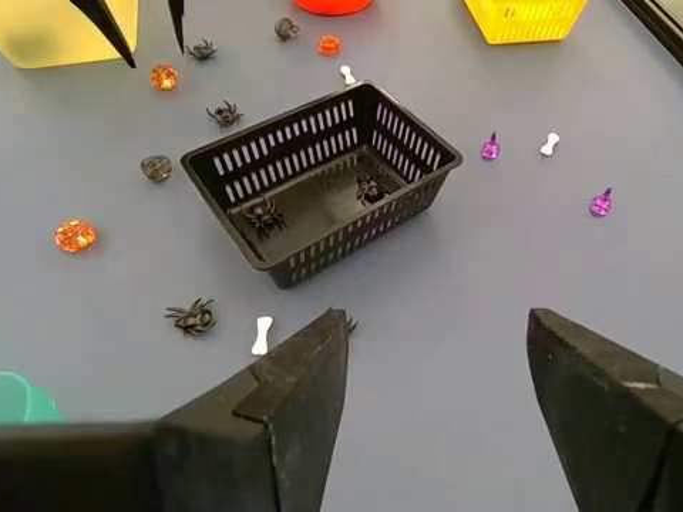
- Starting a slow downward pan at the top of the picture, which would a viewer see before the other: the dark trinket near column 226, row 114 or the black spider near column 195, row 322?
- The dark trinket.
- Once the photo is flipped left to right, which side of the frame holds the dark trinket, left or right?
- Right.
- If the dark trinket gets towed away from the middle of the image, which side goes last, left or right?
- Right.
